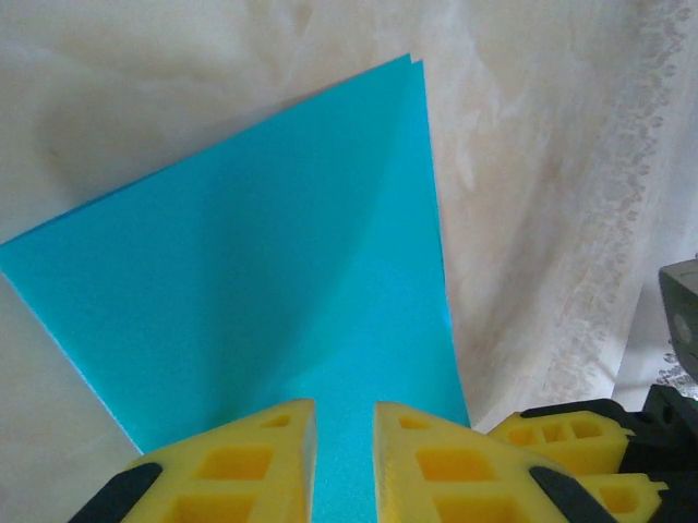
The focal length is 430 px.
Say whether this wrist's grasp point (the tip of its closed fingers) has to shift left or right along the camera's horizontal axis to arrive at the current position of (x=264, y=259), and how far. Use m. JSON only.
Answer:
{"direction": "left", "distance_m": 0.017}

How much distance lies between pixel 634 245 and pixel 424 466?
1.390 feet

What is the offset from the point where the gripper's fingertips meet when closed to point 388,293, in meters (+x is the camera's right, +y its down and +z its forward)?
(0.013, -0.026, 0.037)

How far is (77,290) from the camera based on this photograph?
63 millimetres

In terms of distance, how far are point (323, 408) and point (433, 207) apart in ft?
0.22

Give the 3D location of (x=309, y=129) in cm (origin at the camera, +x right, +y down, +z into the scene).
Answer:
(-0.7, -2.8, 8.8)

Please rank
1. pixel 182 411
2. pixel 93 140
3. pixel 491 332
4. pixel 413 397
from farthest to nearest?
pixel 491 332 → pixel 413 397 → pixel 182 411 → pixel 93 140

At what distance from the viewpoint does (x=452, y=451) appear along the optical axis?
7.0 cm

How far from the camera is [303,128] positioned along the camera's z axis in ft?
0.28

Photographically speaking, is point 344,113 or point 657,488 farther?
point 657,488

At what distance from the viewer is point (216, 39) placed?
70 mm

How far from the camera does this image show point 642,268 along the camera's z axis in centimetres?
48.3

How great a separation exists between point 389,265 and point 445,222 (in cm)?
2.6

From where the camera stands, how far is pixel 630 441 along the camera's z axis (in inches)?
6.02

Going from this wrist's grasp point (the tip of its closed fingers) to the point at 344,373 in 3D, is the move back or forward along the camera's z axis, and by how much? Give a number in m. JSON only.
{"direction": "forward", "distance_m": 0.032}

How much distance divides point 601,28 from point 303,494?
231mm

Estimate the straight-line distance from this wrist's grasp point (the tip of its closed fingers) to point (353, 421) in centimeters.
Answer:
4.4

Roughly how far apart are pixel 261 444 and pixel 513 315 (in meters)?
0.16

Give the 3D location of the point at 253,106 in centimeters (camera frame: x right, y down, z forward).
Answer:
(-1.6, -2.9, 7.8)

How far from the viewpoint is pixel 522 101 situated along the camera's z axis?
6.14 inches

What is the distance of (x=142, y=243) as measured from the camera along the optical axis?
0.227 feet

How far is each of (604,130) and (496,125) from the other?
0.14 meters

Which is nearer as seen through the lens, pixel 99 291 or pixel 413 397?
pixel 99 291

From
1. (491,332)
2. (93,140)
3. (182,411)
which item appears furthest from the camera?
(491,332)

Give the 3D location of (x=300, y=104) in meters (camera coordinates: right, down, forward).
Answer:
(-0.008, -0.032, 0.085)

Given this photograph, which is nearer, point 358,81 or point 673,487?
point 358,81

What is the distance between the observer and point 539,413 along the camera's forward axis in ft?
0.59
